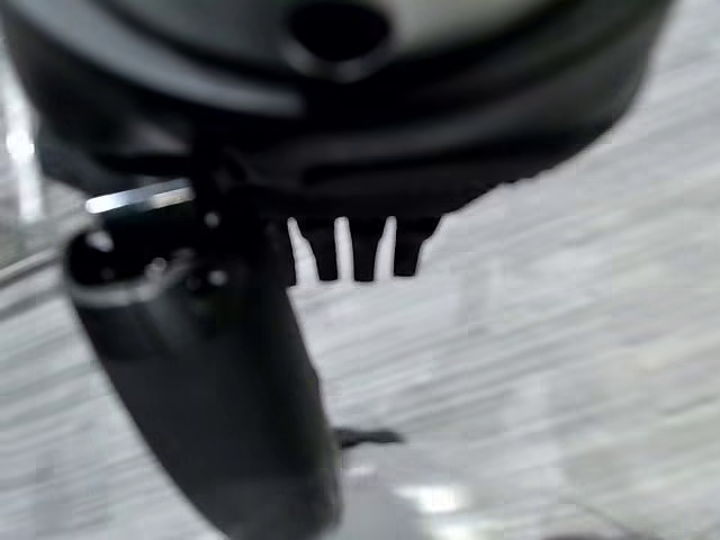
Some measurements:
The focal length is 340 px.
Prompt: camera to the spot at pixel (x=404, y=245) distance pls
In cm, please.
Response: 14.7

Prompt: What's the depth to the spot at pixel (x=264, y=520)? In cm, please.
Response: 9.2

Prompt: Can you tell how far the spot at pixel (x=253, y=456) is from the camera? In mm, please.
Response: 81

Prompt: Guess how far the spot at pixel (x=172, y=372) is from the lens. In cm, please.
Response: 6.7

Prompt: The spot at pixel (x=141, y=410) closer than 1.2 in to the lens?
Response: No.

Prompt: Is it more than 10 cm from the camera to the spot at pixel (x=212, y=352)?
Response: No.

